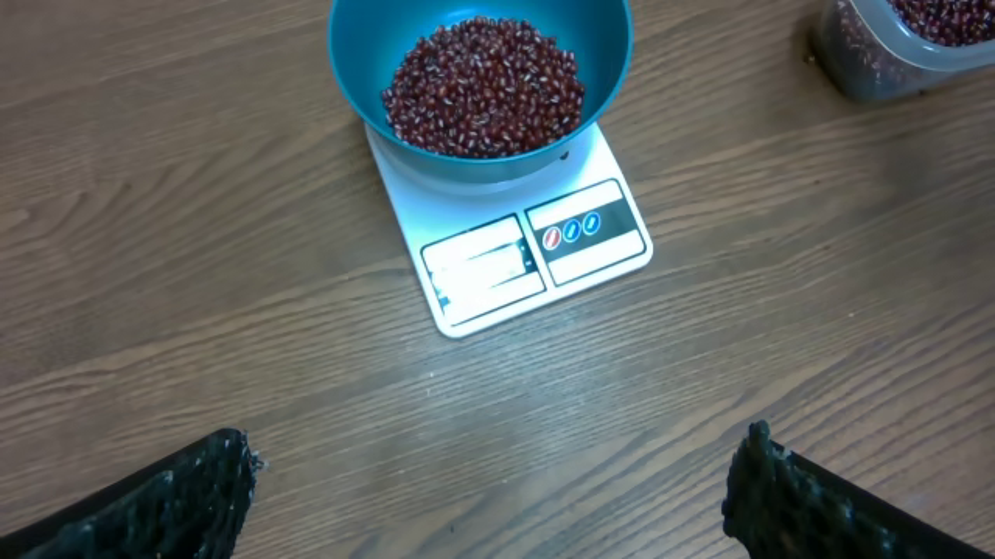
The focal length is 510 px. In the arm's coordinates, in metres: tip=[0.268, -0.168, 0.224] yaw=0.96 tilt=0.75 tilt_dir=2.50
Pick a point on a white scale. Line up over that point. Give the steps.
White scale: at (520, 241)
Going straight down, the gripper lands at: (484, 440)
Error right in the picture ~ 0.020 m
Error up in the picture ~ 0.125 m
Picture right, in the arm's axes = (cos(yaw), sin(yaw)) = (cos(0.96), sin(0.96)) = (0.574, 0.819)
Picture up, in the arm's axes = (-sin(yaw), cos(yaw)) = (-0.819, 0.574)
Move = error right * picture right + error up * picture up = 0.020 * (0.574, 0.819) + 0.125 * (-0.819, 0.574) = (-0.091, 0.088) m
New position = tip + move = (0.268, -0.168) + (-0.091, 0.088) = (0.177, -0.080) m
Length of the move = sqrt((-0.091)**2 + 0.088**2) = 0.127 m
Already lined up (within 0.02 m)? 0.127 >= 0.02, so no
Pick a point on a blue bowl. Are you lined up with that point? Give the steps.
Blue bowl: at (378, 28)
Going straight down, the gripper lands at: (484, 440)
Error right in the picture ~ -0.072 m
Error up in the picture ~ 0.244 m
Picture right, in the arm's axes = (cos(yaw), sin(yaw)) = (cos(0.96), sin(0.96)) = (0.574, 0.819)
Picture up, in the arm's axes = (-sin(yaw), cos(yaw)) = (-0.819, 0.574)
Move = error right * picture right + error up * picture up = -0.072 * (0.574, 0.819) + 0.244 * (-0.819, 0.574) = (-0.241, 0.081) m
New position = tip + move = (0.268, -0.168) + (-0.241, 0.081) = (0.027, -0.087) m
Length of the move = sqrt((-0.241)**2 + 0.081**2) = 0.254 m
Lined up (within 0.02 m)? 0.254 >= 0.02, so no
